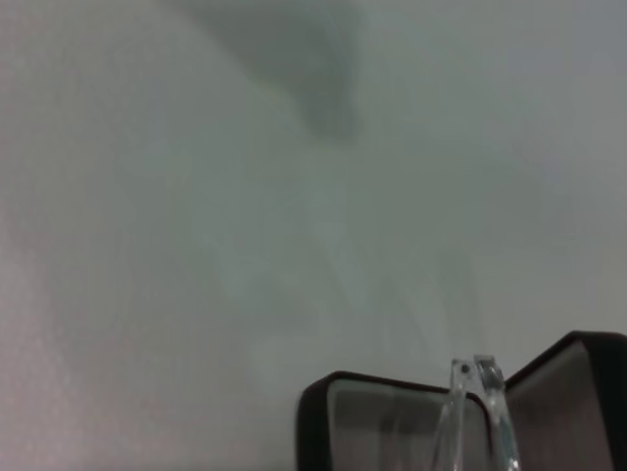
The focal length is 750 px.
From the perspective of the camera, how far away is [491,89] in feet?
1.26

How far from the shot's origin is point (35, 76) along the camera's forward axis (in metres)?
0.23

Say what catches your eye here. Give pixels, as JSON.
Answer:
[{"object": "case", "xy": [602, 414]}, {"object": "glasses", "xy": [497, 413]}]

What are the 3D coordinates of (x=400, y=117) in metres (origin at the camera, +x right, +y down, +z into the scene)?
(0.039, -0.053, 0.331)

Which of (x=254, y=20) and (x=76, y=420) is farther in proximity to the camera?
(x=254, y=20)

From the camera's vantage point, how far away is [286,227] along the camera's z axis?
0.872ft

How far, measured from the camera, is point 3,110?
0.22 metres

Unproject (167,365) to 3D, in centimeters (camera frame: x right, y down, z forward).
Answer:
(-4.2, 3.7, 21.8)

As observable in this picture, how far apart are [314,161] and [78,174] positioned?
9.4 centimetres

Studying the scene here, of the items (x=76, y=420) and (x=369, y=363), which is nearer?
(x=76, y=420)

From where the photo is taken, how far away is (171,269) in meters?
0.23

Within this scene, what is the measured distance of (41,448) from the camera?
7.45 inches

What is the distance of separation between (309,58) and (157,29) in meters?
0.07

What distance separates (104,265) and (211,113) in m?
0.07

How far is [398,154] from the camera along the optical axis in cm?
31.9

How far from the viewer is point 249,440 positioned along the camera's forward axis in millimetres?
226

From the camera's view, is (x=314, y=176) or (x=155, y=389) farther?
(x=314, y=176)

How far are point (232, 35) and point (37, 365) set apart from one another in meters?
0.15
